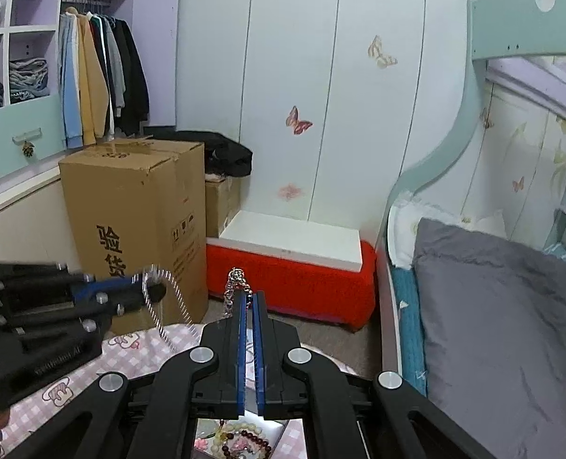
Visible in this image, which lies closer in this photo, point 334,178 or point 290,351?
point 290,351

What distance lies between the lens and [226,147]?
111.5 centimetres

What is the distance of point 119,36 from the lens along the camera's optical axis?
926mm

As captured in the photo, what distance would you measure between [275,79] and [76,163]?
89.8cm

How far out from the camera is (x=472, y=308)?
0.796 m

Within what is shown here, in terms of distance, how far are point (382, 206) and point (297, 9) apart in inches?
39.58

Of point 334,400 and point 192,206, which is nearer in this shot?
point 334,400

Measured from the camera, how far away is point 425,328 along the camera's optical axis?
0.793 meters

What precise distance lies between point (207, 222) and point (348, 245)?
63.5cm

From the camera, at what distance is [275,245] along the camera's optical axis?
1248mm

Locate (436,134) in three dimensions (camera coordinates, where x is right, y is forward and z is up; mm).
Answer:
(721, 1159, 427)

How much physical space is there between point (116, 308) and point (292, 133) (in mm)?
1261

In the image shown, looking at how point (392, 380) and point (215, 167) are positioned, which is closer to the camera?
point (392, 380)

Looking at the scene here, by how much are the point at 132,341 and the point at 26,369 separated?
0.352 meters

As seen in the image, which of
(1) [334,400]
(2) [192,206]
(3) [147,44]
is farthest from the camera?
(3) [147,44]

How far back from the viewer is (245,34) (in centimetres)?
109.7

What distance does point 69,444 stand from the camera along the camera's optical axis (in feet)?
0.130

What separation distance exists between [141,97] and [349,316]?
138.5 centimetres

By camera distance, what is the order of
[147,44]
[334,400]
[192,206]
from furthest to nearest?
1. [147,44]
2. [192,206]
3. [334,400]

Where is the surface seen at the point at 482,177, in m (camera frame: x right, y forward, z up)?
(1.007, 1.190, 0.251)

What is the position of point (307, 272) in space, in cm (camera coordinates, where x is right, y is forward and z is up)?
(10.4, 118.6, -17.4)

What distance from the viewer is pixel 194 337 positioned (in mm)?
406

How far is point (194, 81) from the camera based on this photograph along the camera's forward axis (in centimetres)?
123.3
